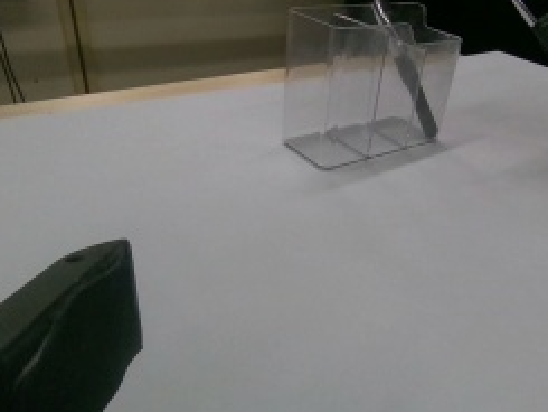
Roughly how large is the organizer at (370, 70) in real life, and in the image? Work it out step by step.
Actual span ≈ 13.3 cm
Opposite edges: (285, 86), (450, 86)
Span in the image = 450 - 285 = 165 px
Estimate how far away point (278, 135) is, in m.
0.400
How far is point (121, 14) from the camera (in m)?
1.390
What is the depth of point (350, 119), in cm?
34.3
